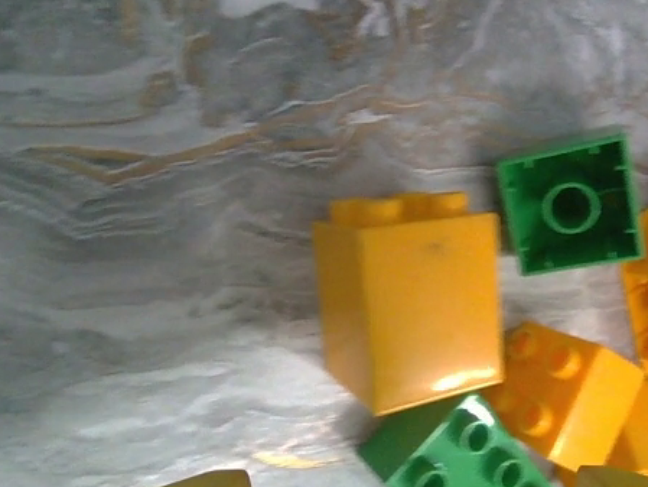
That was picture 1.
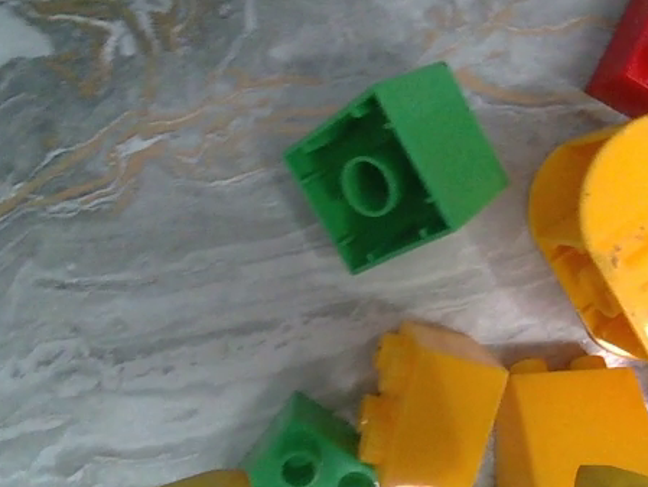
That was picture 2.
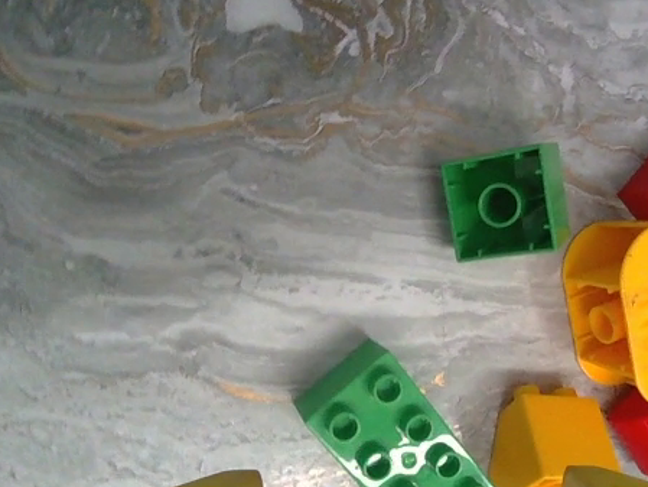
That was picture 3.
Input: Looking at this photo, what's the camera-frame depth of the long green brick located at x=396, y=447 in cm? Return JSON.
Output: {"result_cm": 16.7}
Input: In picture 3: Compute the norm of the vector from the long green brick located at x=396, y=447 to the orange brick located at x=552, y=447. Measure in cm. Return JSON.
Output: {"result_cm": 5.2}
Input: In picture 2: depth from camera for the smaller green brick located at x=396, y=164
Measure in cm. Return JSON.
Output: {"result_cm": 11.4}
